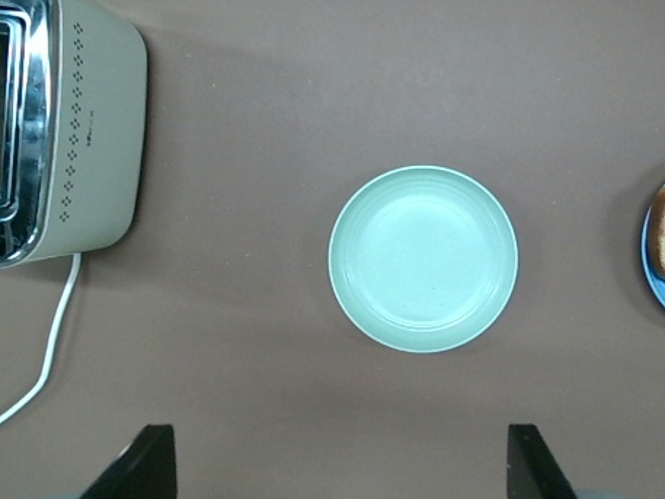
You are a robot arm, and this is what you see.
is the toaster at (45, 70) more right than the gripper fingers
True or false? false
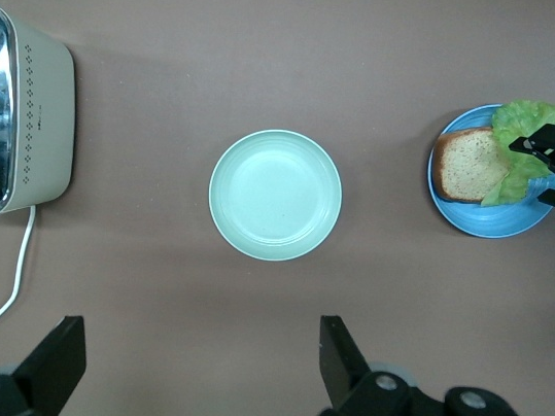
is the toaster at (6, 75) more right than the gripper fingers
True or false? false
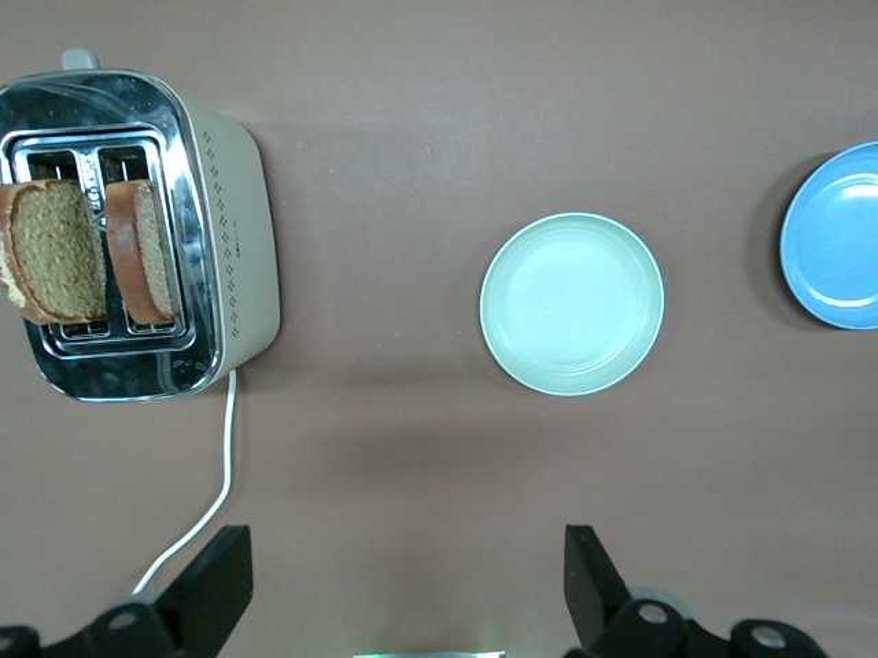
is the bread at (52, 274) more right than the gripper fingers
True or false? false
